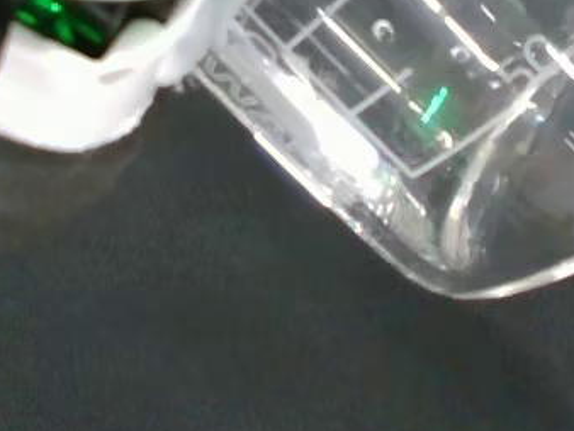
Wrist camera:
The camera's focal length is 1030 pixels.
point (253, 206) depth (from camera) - 26.5cm
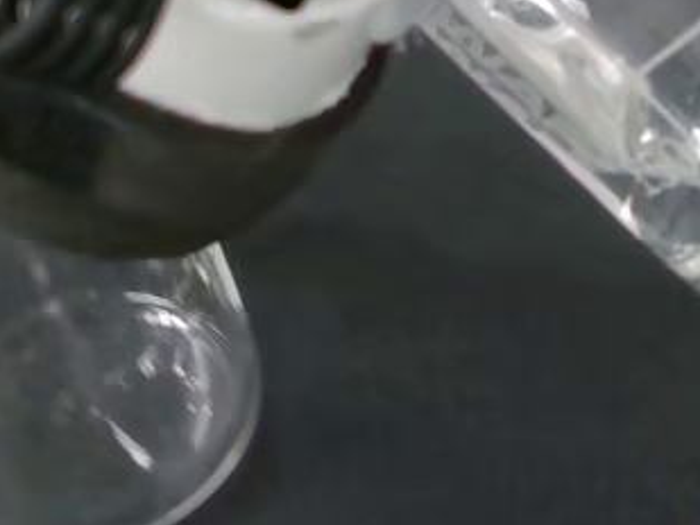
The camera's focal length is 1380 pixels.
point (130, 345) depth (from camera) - 27.8cm
